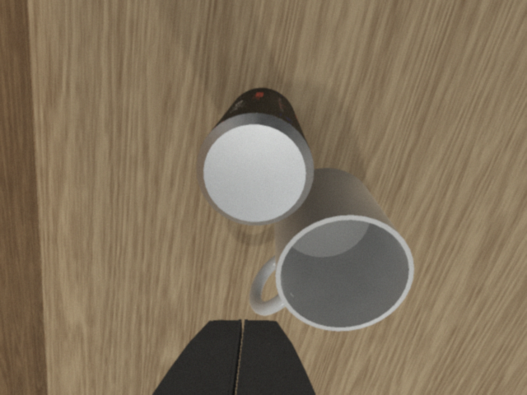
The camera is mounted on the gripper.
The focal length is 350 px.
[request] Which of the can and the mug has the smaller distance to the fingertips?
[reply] can
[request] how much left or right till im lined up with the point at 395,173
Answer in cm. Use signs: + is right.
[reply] 10.7
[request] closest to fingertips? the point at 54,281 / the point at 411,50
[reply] point at 411,50
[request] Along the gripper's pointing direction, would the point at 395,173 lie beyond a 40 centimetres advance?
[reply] nope
